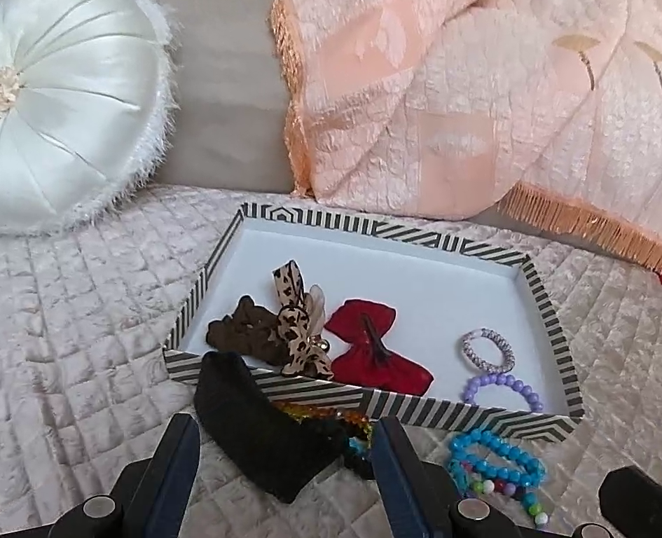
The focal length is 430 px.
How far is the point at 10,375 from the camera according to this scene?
0.278 metres

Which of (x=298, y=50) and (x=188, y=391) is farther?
(x=298, y=50)

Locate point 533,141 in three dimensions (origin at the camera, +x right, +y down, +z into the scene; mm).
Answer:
(260, -168, 495)

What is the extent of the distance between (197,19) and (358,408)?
0.526 m

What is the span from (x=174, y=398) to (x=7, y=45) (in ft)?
1.617

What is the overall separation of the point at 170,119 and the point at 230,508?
0.443 m

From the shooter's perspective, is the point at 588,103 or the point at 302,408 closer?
the point at 302,408

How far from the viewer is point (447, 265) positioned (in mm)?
476

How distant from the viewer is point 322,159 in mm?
556

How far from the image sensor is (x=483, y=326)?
40.2 cm

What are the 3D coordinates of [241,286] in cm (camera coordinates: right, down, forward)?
(-8.5, 1.6, 40.5)

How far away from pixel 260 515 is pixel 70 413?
16.4cm

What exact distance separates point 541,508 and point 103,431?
12.60 inches

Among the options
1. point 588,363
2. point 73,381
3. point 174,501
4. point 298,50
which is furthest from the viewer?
point 298,50

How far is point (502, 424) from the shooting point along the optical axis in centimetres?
29.0

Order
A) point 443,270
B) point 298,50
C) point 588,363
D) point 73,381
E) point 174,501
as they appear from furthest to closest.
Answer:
point 298,50, point 443,270, point 588,363, point 73,381, point 174,501

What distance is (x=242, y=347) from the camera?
1.067 feet

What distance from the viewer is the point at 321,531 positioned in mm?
227

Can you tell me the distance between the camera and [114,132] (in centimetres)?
43.2

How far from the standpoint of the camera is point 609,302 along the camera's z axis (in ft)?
1.573

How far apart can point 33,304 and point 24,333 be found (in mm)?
43

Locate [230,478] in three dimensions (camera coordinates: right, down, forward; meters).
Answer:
(-0.063, 0.134, 0.248)

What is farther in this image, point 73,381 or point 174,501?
point 73,381
